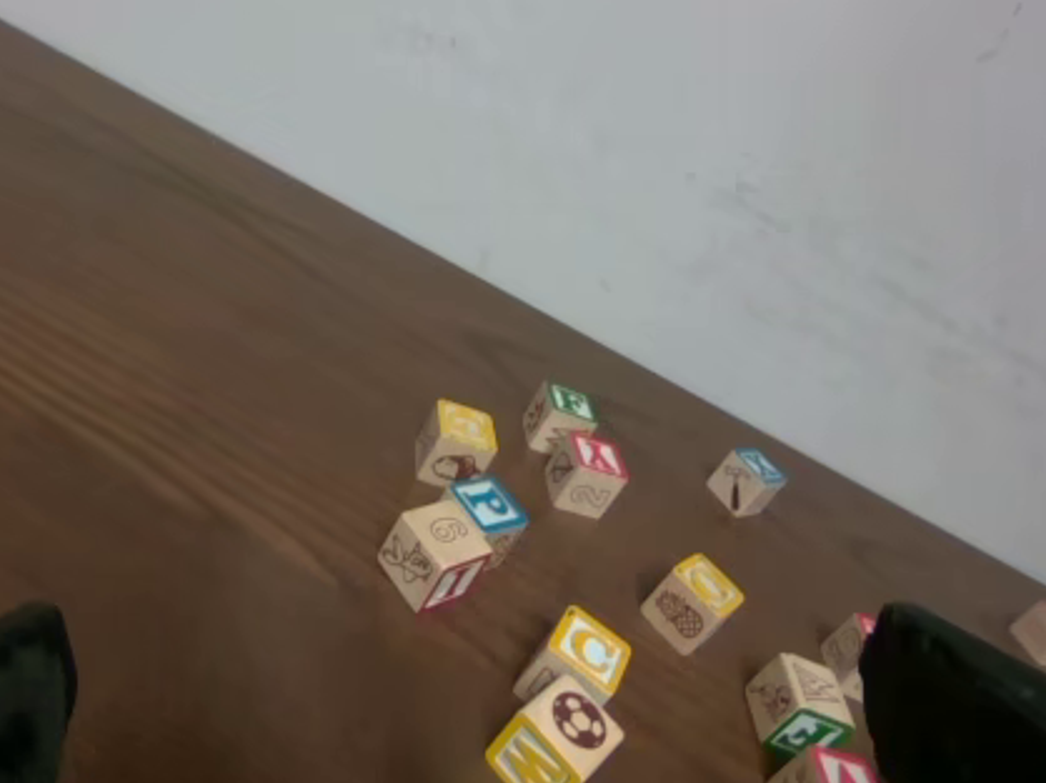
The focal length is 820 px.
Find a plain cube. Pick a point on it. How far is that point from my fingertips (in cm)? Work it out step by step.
Where the fingertips would meet: pixel (453, 651), depth ≈ 9.5 cm
Plain cube: pixel (436, 549), depth ≈ 31.9 cm
Ahead = object depth - fingertip depth = 31.9 - 9.5 = 22.4 cm
Right of the fingertips ≈ -0.9 cm
Down from the fingertips ≈ 3.9 cm
Distance = √(ahead² + right² + down²) = √(22.4² + (-0.9)² + 3.9²) = 22.8 cm
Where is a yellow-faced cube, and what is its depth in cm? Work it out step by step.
Location: (459, 446)
Opposite edges: (444, 483), (469, 409)
Size in pixels = √((469 - 444)² + (483 - 409)²) = 78 px
Actual size ≈ 3.8 cm
Depth = focal length · actual size / size in pixels = 820 · 3.8 / 78 = 39.9 cm
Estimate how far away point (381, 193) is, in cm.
62.1
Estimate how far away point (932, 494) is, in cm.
62.8
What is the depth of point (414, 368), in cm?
48.0
